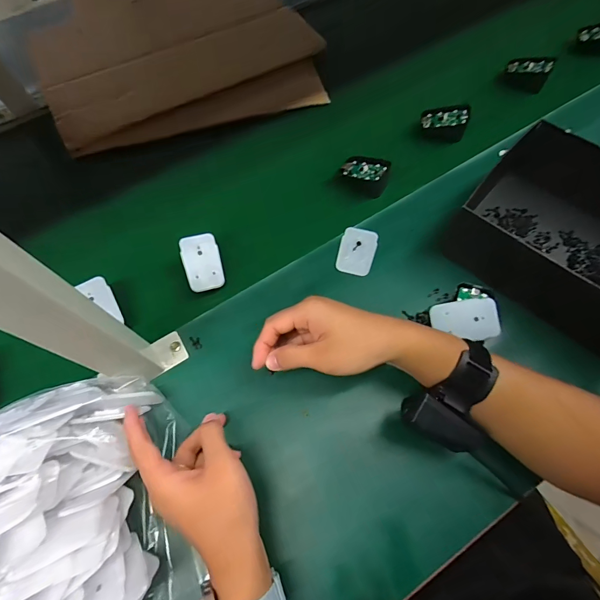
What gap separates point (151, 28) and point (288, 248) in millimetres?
507

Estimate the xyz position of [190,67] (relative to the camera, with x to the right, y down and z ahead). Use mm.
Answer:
(-209, -443, 681)

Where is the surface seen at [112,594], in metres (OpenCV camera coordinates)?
(-0.158, 0.249, 0.302)

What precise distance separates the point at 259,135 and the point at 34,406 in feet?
1.838

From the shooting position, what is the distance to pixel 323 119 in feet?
2.042

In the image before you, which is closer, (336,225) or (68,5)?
(336,225)

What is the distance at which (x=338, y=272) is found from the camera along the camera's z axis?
44.8 centimetres

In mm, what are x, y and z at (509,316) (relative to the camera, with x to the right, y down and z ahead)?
(262, 21, 449)

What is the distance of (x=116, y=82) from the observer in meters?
0.651

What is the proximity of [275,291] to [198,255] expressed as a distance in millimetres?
105

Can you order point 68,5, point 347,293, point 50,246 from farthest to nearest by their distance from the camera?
point 68,5 > point 50,246 > point 347,293

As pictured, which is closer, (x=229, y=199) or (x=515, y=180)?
(x=515, y=180)

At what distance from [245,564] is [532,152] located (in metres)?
0.560

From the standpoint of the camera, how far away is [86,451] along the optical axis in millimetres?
345

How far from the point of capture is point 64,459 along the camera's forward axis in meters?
0.337

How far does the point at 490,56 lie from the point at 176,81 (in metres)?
1.025

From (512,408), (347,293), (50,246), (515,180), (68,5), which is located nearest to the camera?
(512,408)

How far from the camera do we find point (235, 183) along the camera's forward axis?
2.351 ft

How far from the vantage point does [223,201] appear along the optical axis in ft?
2.384

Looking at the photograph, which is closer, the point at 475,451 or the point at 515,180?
the point at 475,451

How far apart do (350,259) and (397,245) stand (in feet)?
0.231

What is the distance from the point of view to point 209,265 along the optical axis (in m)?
0.443

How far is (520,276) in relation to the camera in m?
0.399
